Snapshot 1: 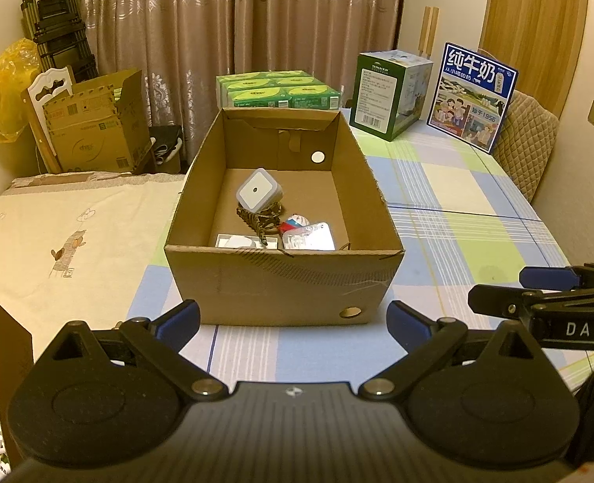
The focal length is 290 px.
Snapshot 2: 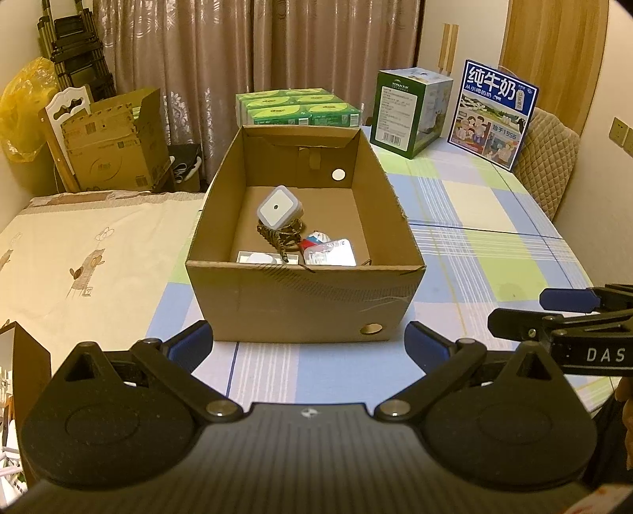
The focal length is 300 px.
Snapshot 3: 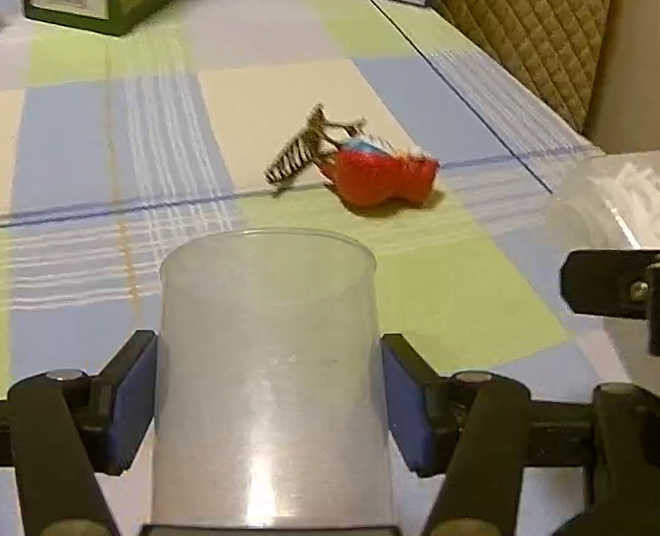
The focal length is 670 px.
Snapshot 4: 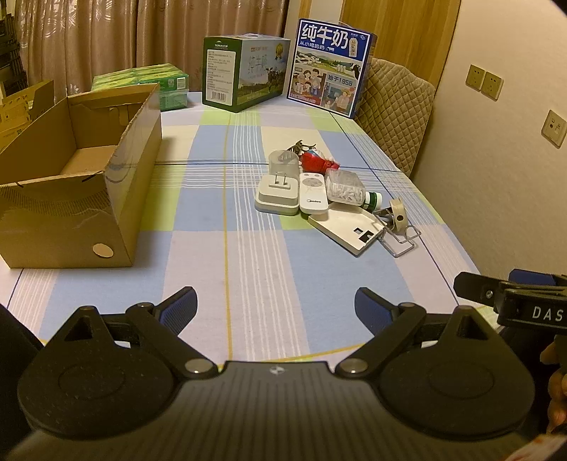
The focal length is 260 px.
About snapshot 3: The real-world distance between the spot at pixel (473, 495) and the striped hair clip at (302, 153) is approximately 40.0cm.
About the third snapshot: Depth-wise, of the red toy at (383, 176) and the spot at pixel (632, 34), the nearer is the red toy at (383, 176).
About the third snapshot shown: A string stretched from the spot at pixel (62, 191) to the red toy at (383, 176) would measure 20.9cm.
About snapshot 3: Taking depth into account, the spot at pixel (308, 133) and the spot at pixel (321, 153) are 2.0cm apart.
